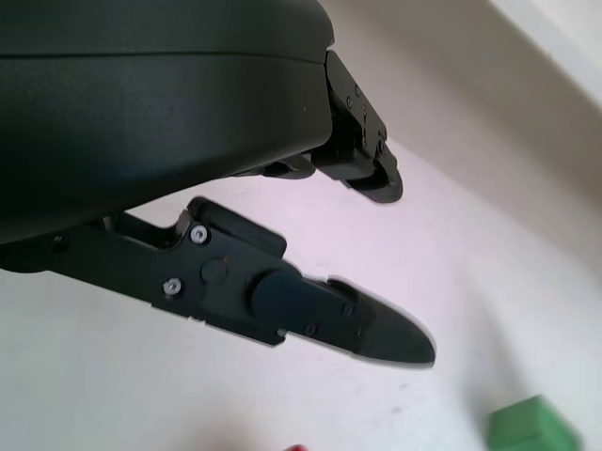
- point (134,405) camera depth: 19 cm
